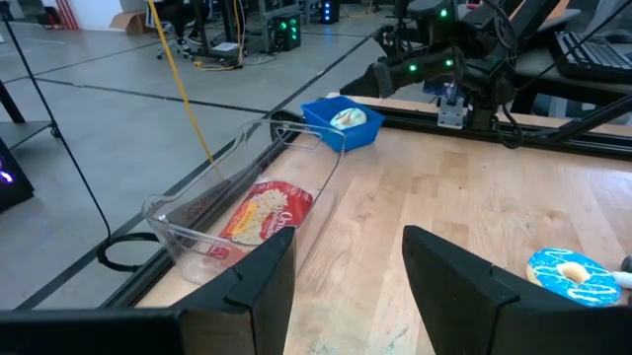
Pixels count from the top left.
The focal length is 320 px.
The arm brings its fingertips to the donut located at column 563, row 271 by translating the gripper 10 in right, 6 in down and 8 in forward.
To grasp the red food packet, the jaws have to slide left.
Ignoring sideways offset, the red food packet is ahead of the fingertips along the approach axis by 13 in.
